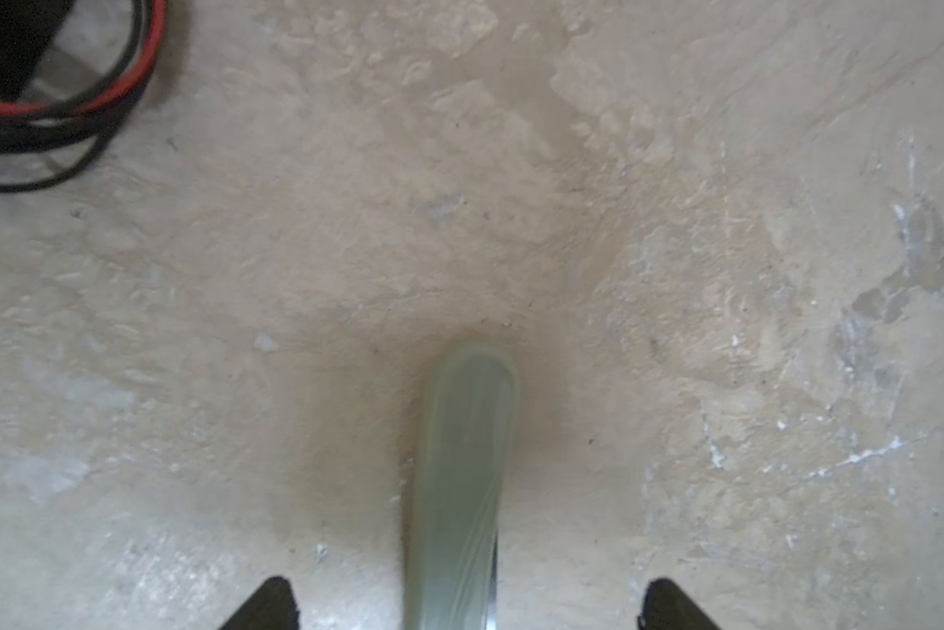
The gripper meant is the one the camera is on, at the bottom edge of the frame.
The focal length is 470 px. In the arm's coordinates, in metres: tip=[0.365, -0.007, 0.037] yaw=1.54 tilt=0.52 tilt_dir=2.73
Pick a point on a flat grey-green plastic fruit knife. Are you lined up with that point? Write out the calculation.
Flat grey-green plastic fruit knife: at (460, 482)
Where the gripper would land: (450, 558)
Offset right in the picture ≈ 0.002 m
Offset up in the picture ≈ 0.018 m
Picture right, in the arm's axes = (cos(yaw), sin(yaw)) = (cos(1.54), sin(1.54)) = (0.031, 1.000)
Picture up, in the arm's axes = (-sin(yaw), cos(yaw)) = (-1.000, 0.031)
Move = offset right * picture right + offset up * picture up = 0.002 * (0.031, 1.000) + 0.018 * (-1.000, 0.031) = (-0.018, 0.003) m
Target = tip + move = (0.365, -0.007) + (-0.018, 0.003) = (0.347, -0.004) m
Length of the move = sqrt((-0.018)^2 + 0.003^2) = 0.018 m
Lined up (within 0.02 m)? 0.018 < 0.02, so yes
